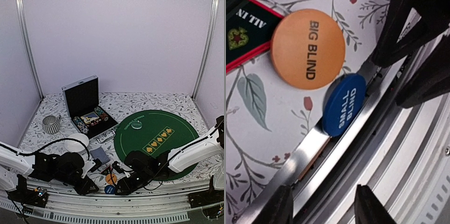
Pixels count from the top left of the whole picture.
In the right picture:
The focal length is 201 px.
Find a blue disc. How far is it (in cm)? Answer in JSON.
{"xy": [345, 105], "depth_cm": 13.5}
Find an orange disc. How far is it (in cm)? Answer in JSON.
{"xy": [308, 49], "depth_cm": 11.3}
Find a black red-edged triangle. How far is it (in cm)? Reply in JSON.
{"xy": [236, 31], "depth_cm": 10.3}
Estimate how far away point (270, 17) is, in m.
0.11
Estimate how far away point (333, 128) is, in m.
0.14
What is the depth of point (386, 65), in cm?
15.5
